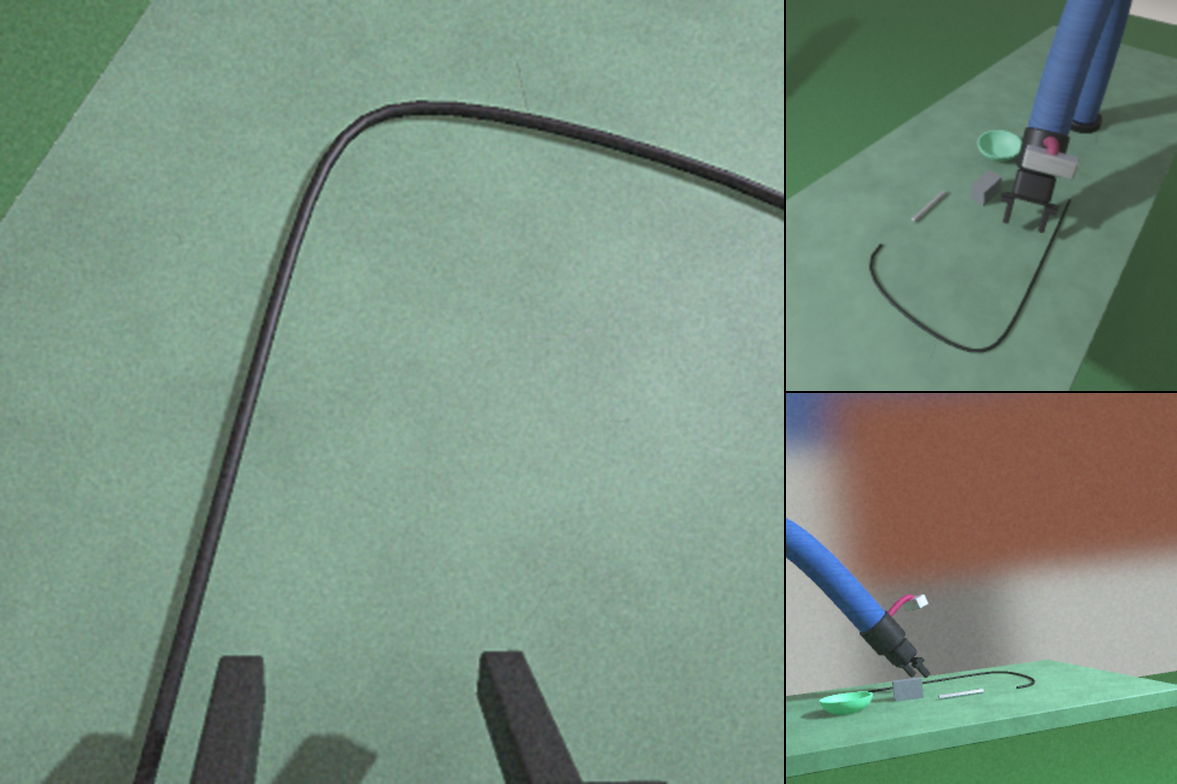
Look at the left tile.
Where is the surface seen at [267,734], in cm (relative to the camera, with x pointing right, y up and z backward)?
(-3.3, -8.8, -13.8)

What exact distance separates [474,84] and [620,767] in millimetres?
242

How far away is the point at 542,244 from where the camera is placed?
0.208 metres

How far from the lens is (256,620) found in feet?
0.483

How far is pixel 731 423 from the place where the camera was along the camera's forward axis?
0.634ft

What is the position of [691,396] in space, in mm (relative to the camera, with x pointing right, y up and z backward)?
(98, -2, -194)

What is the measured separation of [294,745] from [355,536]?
55 mm

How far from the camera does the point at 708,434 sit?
0.625ft

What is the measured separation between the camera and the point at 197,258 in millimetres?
183

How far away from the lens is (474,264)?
0.656 feet

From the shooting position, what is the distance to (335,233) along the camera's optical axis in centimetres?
19.5

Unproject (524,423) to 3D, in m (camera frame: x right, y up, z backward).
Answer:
(0.041, -0.010, -0.181)

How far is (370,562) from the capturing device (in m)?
0.158

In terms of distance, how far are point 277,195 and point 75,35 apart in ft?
5.683

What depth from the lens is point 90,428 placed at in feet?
0.516
